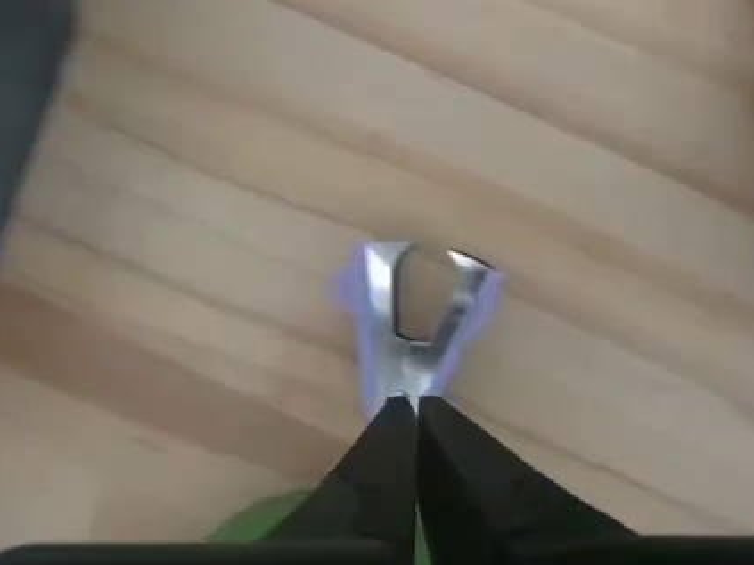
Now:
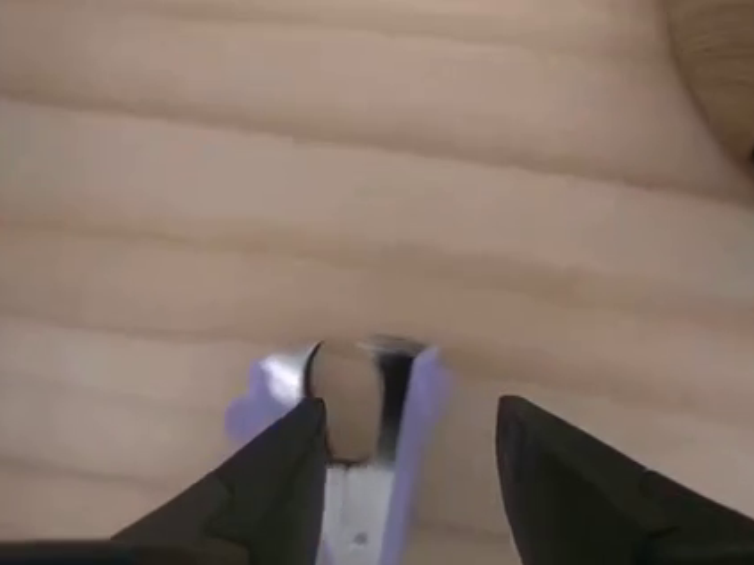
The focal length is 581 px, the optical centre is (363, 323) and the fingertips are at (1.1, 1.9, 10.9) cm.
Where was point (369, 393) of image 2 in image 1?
[443, 291]
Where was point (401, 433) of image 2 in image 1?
[458, 330]
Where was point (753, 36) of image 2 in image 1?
out of view
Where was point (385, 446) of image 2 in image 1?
[443, 335]
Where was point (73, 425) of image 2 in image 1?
[203, 256]
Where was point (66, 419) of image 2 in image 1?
[197, 250]
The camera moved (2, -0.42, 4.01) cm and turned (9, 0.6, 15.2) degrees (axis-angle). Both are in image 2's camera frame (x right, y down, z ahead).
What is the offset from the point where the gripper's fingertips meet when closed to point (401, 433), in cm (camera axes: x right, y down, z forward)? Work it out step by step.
In image 1: (458, 330)
Lens distortion: small
With the camera's turn undone = (458, 330) rotated by (-9, -0.6, -15.2) degrees = (463, 396)
Parallax in x = 463 − 401 = 62 px
Pixels from centre = 463 − 363 = 100 px
Depth = (focal length × move right − pixels from centre × move ahead) / parallax = (581 × 2 − 100 × 4.01) / 62 = (1162 − 401) / 62 = 761 / 62 = 12.3 cm
Right of the camera = (x − centre x) × depth / focal length = (401 − 363) × 12.3 / 581 = 0.8 cm
Down from the camera = (y − centre y) × depth / focal length = (433 − 323) × 12.3 / 581 = 2.3 cm
Offset = (right, down, depth) − fingertips = (0.8, 2.3, 12.3) − (1.1, 1.9, 10.9) = (-0.3, 0.4, 1.4) cm
Would closing now pinch that exact spot? maybe
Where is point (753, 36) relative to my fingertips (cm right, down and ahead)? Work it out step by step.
In image 1: out of view, so can't triangulate
Estimated depth ≈ 12.6 cm
Right of the camera ≈ 8.6 cm
Down from the camera ≈ -6.3 cm
Offset = (right, down, depth) − fingertips = (8.6, -6.3, 12.6) − (1.1, 1.9, 10.9) = (7.5, -8.2, 1.7) cm
Would closing now pinch that exact spot? no
